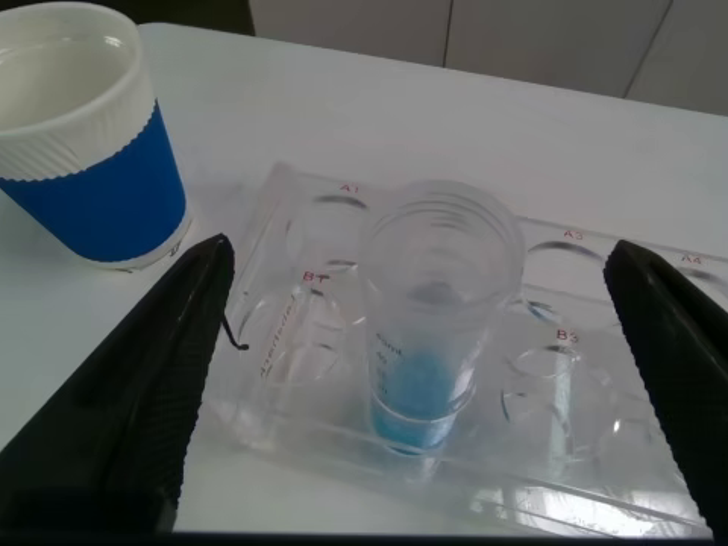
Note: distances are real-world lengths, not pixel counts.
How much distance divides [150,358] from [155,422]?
0.034ft

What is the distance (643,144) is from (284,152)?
0.647ft

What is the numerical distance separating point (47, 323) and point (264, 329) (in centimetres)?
9.6

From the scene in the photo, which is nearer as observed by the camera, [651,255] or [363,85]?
[651,255]

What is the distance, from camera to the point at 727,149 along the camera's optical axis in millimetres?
262

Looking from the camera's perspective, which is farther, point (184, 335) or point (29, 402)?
point (29, 402)

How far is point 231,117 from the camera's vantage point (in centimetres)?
28.6

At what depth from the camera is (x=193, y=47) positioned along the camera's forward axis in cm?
32.7

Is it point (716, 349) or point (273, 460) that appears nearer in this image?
point (716, 349)

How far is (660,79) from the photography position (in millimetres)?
930

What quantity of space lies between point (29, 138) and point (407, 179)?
0.165m

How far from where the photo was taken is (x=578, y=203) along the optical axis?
244 mm

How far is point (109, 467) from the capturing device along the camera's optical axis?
2.58 inches

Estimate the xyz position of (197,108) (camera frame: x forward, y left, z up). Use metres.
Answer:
(0.292, 0.099, 0.098)

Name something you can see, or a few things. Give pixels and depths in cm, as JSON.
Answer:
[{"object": "blue-sleeved cup", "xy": [64, 129], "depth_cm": 15.6}]

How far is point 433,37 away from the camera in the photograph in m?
1.027

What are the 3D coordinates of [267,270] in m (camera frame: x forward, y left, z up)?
(0.228, 0.044, 0.001)

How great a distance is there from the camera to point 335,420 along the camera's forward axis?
7.43 inches
